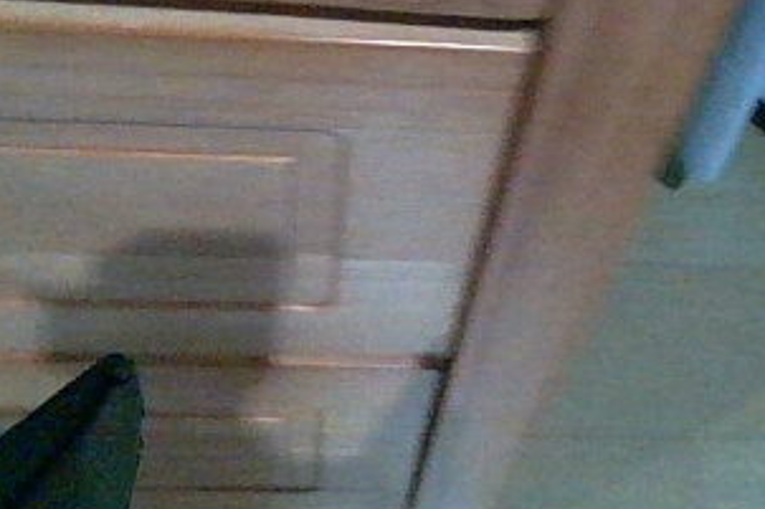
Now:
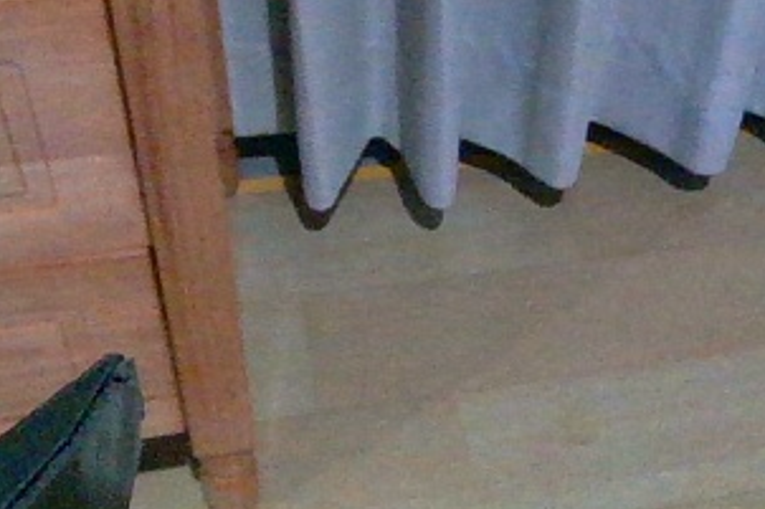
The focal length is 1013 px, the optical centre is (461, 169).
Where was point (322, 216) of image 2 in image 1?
hidden
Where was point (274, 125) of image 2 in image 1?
hidden
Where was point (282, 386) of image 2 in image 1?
hidden
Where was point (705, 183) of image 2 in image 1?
out of view
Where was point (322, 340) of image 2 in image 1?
hidden
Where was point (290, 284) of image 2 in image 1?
hidden
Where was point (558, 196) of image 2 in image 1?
out of view
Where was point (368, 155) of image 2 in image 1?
hidden
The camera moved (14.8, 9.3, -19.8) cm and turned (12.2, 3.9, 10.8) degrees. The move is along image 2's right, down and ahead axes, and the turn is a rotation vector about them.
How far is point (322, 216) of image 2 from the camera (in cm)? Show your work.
In image 1: hidden, so can't triangulate
Depth ≈ 93.3 cm
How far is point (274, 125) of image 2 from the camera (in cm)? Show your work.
In image 1: hidden, so can't triangulate
Depth ≈ 92.8 cm
